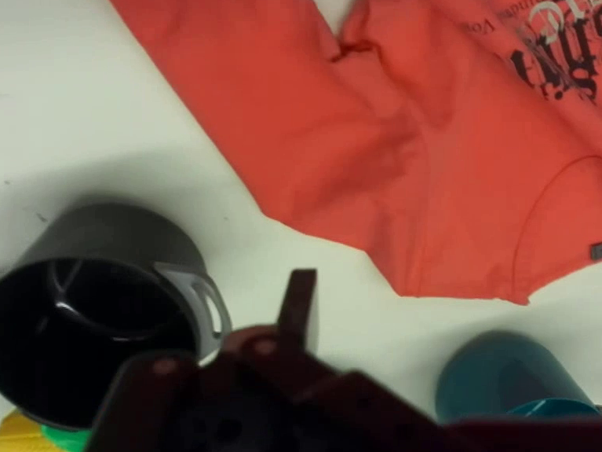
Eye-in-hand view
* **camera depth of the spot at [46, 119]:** 352 millimetres
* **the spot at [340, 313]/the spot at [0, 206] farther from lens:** The spot at [340, 313]
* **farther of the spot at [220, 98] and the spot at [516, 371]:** The spot at [516, 371]
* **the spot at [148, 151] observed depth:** 365 millimetres
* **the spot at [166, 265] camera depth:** 330 millimetres
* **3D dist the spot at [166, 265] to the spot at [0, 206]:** 121 millimetres
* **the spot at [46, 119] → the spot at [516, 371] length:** 357 millimetres
